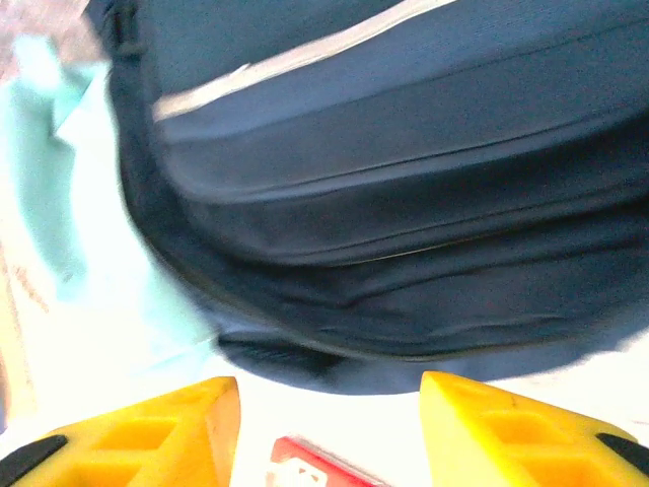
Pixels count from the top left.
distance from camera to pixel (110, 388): 294mm
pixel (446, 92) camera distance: 128mm
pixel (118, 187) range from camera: 245mm
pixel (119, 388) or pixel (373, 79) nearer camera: Pixel (373, 79)
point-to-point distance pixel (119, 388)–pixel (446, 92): 295mm
